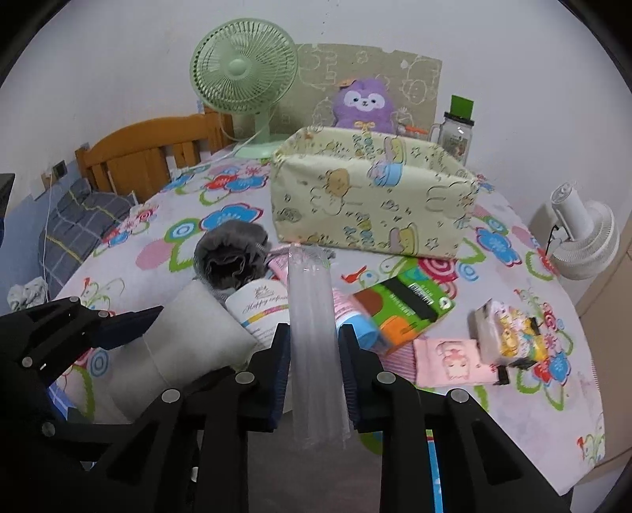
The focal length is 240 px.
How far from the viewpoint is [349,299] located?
17.6 centimetres

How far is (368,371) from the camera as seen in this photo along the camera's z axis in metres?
0.08

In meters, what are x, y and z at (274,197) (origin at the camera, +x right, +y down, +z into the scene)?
(-0.037, -0.068, 0.218)

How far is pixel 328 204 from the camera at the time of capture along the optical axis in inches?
8.33

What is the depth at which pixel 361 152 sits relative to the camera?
309 millimetres

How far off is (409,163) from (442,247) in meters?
0.15

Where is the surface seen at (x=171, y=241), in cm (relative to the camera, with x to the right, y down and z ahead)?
(-18.2, -3.8, 27.2)

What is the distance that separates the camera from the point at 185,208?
33.2 centimetres

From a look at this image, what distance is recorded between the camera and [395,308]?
16.8cm

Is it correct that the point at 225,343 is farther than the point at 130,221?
No

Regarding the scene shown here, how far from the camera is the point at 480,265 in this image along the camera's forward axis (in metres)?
0.24

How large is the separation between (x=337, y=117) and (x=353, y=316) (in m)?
0.50

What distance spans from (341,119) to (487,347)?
0.51m

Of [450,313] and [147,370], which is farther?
[450,313]

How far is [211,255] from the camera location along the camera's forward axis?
0.621ft

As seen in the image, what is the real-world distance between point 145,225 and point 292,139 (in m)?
0.25

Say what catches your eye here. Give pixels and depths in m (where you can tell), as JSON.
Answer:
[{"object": "box", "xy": [371, 197], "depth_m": 0.200}, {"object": "pink tube", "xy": [344, 306], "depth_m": 0.167}, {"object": "cloth", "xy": [189, 335], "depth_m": 0.114}, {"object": "clear sleeve", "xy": [313, 316]}]

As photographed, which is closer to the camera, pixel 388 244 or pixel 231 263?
pixel 231 263
